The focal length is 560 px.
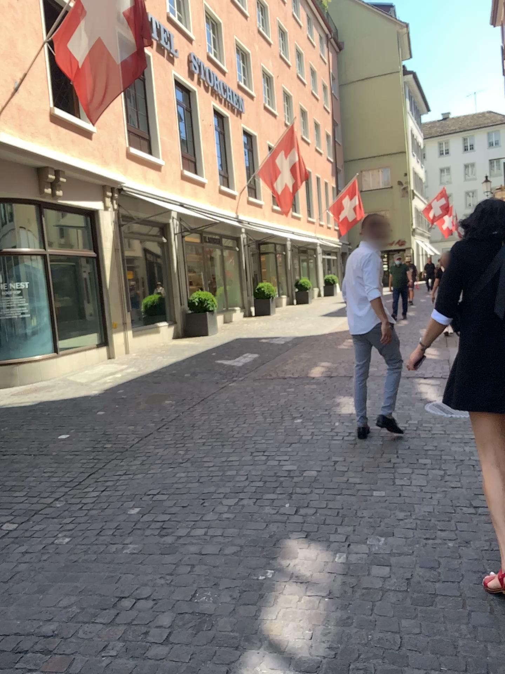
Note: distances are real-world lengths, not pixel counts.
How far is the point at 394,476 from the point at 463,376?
1449 mm

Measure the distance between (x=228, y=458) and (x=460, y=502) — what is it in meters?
1.75

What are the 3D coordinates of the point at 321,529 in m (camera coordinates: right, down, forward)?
(0.35, 1.02, 2.97)

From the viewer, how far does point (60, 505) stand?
12.1 feet

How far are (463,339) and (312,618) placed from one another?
1.29 meters

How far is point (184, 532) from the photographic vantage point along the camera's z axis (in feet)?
10.1

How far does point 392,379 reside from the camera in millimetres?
4379

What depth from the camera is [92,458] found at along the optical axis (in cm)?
467

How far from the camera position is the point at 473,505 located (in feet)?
10.4

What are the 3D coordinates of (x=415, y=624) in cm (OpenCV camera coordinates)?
(62, 110, 215)

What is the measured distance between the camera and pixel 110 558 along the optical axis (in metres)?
2.86

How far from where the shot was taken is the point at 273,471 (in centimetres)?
392

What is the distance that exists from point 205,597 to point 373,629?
2.33ft

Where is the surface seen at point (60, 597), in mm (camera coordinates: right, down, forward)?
(-870, 1182, 2539)

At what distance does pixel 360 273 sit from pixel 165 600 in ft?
8.95

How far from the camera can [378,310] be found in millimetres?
4367

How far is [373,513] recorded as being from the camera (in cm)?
312
